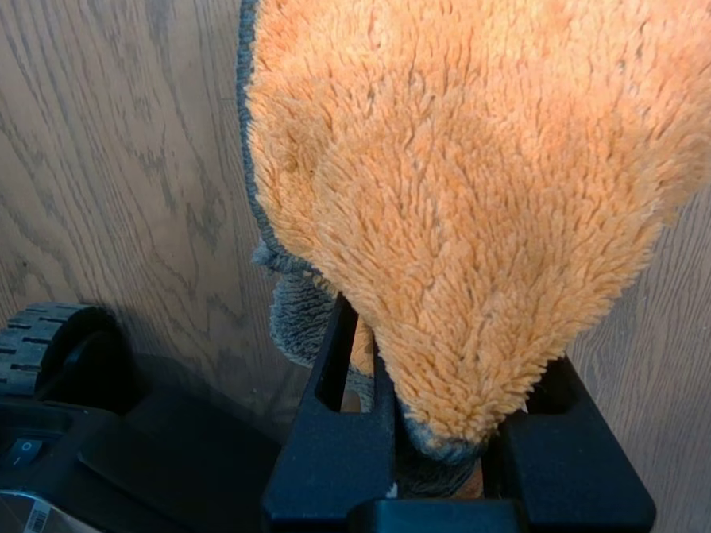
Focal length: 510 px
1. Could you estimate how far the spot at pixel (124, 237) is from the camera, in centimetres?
50.4
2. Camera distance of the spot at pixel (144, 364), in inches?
22.2
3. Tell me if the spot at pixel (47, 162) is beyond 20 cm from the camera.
Yes.
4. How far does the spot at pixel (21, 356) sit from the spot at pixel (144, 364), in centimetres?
13.7
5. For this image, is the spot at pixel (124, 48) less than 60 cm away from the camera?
Yes.
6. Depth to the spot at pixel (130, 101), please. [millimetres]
449
